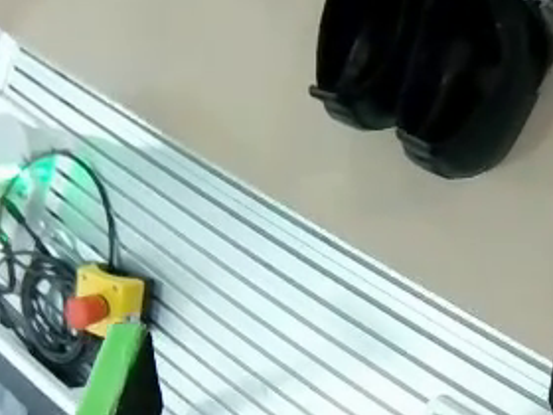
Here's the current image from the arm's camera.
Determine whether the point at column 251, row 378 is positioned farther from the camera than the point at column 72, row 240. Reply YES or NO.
NO
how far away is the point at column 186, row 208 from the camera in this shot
The distance between the lens and the point at column 186, row 208 is 83.8 cm.
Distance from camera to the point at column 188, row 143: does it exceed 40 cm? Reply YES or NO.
YES
